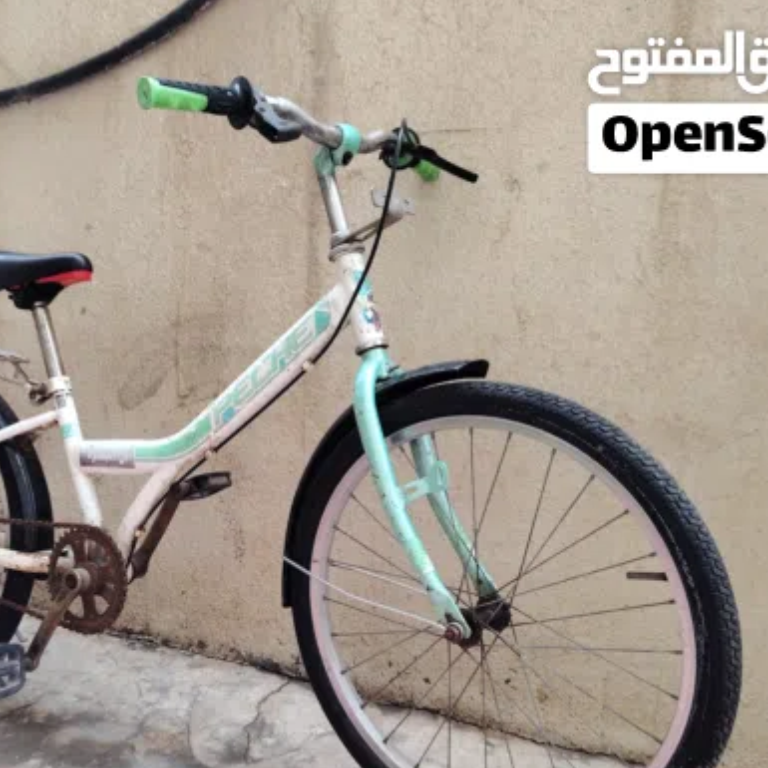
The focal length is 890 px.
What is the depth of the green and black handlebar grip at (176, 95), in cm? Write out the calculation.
Edges: (137, 92), (207, 97)
Real size ~ 7.6 cm
Apparent size = sqrt((207 - 137)**2 + (97 - 92)**2) = 70 px
Distance from the camera = focal length * real size / apparent size = 890 * 7.6 / 70 = 96.6 cm
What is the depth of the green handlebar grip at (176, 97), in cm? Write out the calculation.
Edges: (137, 93), (208, 98)
Real size ~ 7.7 cm
Apparent size = sqrt((208 - 137)**2 + (98 - 93)**2) = 71 px
Distance from the camera = focal length * real size / apparent size = 890 * 7.7 / 71 = 96.5 cm
